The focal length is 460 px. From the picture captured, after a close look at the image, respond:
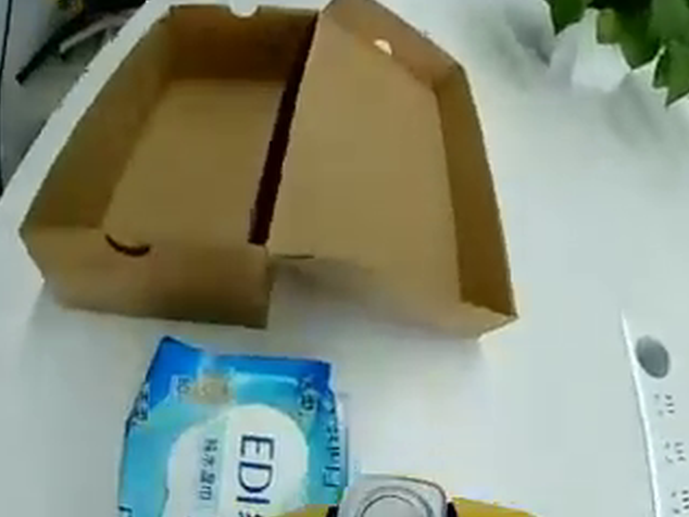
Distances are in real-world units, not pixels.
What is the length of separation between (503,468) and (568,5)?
1.604 ft

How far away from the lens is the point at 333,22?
0.393 metres

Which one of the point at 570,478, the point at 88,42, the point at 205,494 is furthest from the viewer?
the point at 88,42

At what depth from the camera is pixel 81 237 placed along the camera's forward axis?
0.721 ft

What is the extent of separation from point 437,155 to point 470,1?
0.499m

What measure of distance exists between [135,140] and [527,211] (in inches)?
14.26

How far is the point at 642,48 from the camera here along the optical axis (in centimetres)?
43.8

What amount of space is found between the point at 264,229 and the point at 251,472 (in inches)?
7.37

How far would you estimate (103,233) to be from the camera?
218 mm

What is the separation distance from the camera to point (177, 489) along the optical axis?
19.8 cm

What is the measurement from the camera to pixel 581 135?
0.489 metres

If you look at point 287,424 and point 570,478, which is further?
point 570,478

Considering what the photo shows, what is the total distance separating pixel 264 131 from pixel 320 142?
136mm

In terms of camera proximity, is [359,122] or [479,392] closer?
[479,392]

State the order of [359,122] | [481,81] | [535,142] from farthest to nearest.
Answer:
[481,81] → [535,142] → [359,122]

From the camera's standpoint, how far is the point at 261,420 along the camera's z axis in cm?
22.7

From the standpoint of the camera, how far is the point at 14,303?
11.22 inches

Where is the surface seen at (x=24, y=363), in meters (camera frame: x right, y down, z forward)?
(-0.228, 0.066, 0.260)

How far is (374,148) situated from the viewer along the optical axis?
33.1 centimetres

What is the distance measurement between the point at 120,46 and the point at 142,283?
41.3 cm

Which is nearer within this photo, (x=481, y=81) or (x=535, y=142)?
(x=535, y=142)

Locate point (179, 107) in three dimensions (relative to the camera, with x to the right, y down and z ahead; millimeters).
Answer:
(-165, -152, 419)

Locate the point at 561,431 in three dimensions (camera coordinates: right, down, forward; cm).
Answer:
(15.0, 11.9, 27.6)
